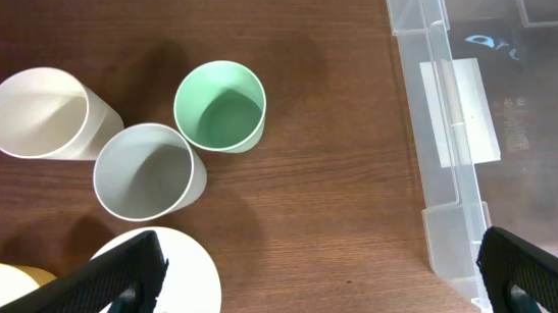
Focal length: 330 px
[request] Would a 200 millimetres forward shift leave the gripper's fingertips short of the white plate at <192, 293>? Format: JSON
[reply] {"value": false}
[request] in the photo, which way should the gripper shift sideways to get in line with the green cup? Format: JSON
[reply] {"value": "left"}
[request] From the camera's view, does the gripper sit left or right of the white plate at <192, 293>? Format: JSON
[reply] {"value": "right"}
[request] Compared with the green cup, is the white plate at <192, 293> down or up in the picture? Format: JSON
[reply] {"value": "down"}
